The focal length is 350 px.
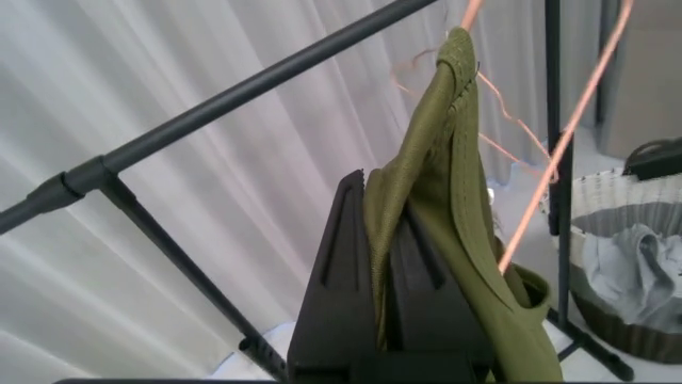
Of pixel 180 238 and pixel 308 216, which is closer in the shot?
pixel 180 238

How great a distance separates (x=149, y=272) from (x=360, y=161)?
798 mm

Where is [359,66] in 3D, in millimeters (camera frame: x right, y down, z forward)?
(63, -419, 1138)

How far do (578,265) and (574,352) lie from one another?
0.345m

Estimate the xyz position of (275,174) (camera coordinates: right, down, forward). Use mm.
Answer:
(-223, -63, 1176)

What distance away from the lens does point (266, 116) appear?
3.524ft

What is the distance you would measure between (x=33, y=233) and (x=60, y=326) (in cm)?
34.5

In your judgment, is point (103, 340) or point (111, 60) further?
point (103, 340)

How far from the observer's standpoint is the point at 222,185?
1101 mm

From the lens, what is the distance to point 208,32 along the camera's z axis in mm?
906

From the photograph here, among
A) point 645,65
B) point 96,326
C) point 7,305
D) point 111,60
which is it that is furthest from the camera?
point 645,65

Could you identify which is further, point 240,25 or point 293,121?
point 293,121

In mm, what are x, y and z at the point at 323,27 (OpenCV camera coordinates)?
(-52, -495, 1021)

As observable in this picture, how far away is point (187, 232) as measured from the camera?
1.115 metres

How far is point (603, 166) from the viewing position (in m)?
1.541

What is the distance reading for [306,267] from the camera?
136.2cm

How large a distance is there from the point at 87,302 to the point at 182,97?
70.4 cm

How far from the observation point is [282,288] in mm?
1366

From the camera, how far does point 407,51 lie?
120.9cm

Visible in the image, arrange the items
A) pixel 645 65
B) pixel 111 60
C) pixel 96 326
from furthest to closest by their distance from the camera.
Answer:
pixel 645 65 → pixel 96 326 → pixel 111 60

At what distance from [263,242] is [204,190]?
293 millimetres

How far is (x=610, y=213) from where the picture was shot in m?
1.030

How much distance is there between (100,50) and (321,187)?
29.53 inches
